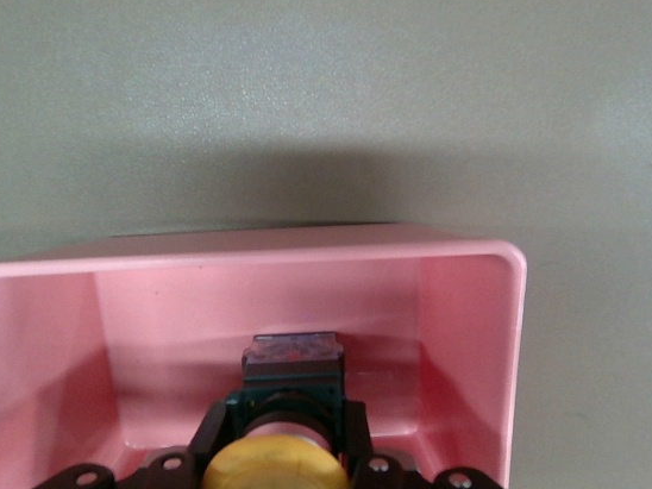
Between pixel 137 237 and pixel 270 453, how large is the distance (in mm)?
98

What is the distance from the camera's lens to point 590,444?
206mm

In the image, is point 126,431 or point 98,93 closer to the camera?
point 98,93

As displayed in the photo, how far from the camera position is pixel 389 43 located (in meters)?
0.166

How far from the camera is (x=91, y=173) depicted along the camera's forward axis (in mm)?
170

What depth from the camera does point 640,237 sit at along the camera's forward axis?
7.34 inches

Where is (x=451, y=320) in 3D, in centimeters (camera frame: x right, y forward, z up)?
(4.3, 15.7, -2.6)

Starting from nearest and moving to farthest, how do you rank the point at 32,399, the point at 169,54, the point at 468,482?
the point at 468,482 → the point at 32,399 → the point at 169,54

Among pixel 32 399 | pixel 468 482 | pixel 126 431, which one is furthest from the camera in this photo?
pixel 126 431

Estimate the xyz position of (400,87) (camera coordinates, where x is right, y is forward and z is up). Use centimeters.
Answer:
(2.7, 16.9, 5.7)

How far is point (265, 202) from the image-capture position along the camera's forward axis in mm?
175

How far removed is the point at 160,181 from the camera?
172 mm

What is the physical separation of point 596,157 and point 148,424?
21.0 cm

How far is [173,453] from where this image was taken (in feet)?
0.393

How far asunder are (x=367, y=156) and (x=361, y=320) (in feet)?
0.213

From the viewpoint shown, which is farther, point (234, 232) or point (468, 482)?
point (234, 232)

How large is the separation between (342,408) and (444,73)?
12.4cm

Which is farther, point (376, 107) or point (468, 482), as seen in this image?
point (376, 107)

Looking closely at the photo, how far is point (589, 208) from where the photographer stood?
0.183m

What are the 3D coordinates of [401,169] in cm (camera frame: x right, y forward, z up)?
(2.8, 17.5, 2.8)

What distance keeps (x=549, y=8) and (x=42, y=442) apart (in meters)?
0.223

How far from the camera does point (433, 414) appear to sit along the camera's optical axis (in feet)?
0.596

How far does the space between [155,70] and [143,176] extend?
0.124ft
